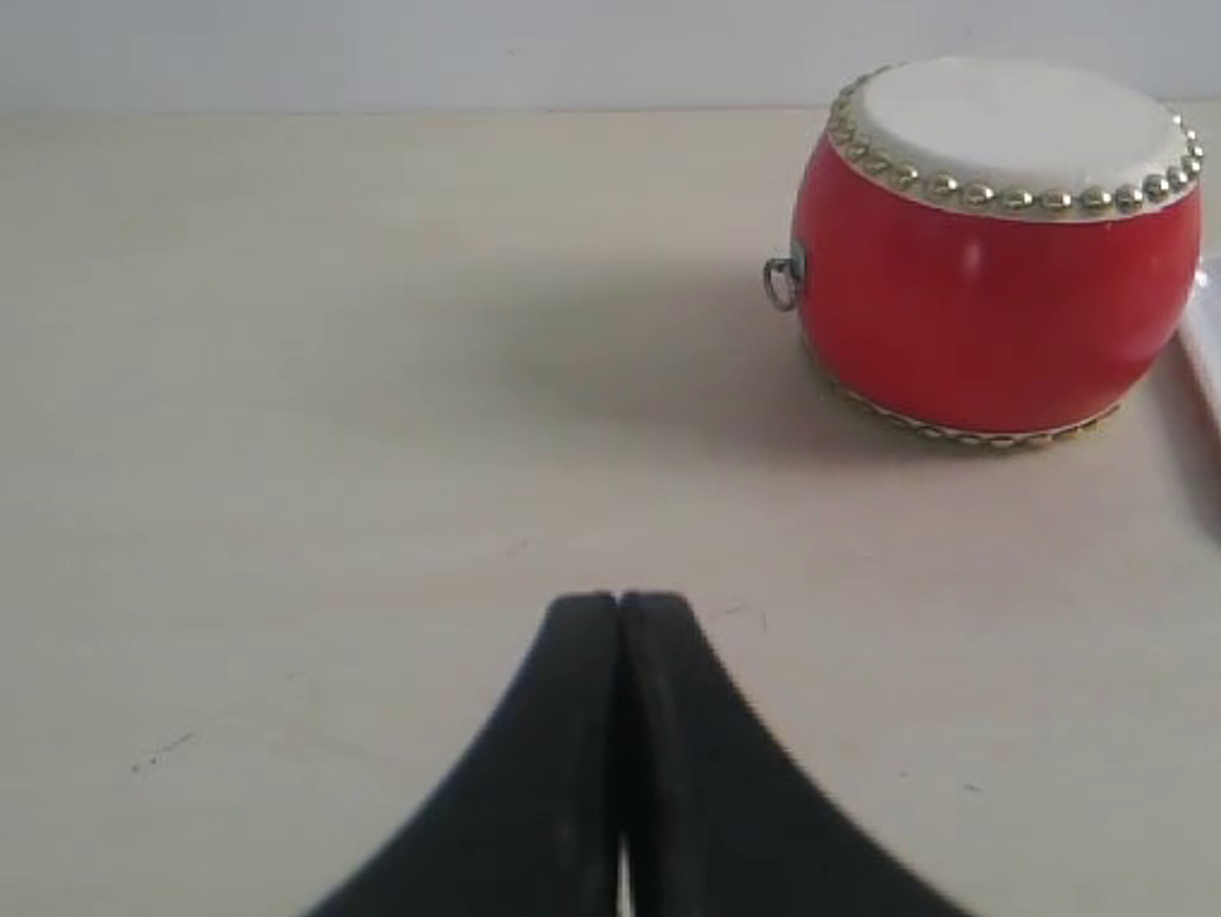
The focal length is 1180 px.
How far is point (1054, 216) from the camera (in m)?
0.364
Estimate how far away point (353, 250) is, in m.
0.527
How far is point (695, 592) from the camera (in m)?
0.361
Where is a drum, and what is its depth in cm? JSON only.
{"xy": [994, 245], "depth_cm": 36.9}
